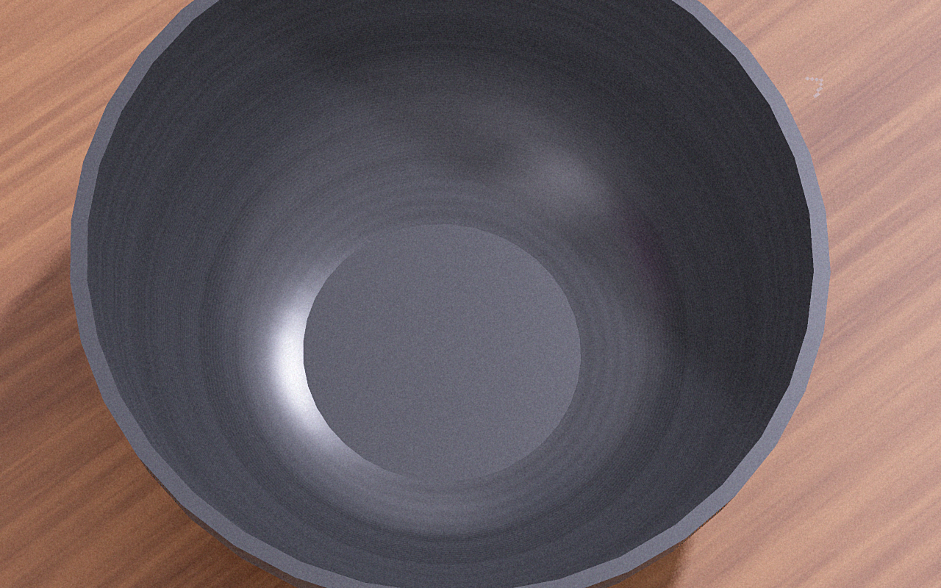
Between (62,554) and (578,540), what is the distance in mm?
97

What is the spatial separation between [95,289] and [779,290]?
0.125 metres

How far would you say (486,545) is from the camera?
2.181 feet

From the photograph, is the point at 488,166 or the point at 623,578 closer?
the point at 623,578

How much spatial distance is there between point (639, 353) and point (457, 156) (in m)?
0.053

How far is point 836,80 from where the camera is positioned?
0.717m

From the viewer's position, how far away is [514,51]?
2.258 feet

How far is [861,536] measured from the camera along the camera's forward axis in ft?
2.228

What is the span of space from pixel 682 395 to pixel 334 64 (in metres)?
0.092

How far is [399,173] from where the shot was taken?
27.47 inches

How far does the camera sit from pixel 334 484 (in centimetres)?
67.3

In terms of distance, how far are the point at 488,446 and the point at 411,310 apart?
3.1cm

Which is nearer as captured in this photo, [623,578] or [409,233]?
[623,578]

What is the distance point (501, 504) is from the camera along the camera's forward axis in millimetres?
673

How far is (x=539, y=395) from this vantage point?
0.683m

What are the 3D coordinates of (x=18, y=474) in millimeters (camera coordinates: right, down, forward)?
(-85, 34, 677)

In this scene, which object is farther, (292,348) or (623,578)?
(292,348)

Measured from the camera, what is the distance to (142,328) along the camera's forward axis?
2.169ft

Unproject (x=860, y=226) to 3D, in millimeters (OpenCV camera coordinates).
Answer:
(76, -13, 704)

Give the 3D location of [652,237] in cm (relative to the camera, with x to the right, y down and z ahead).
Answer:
(3.5, -1.1, 68.8)
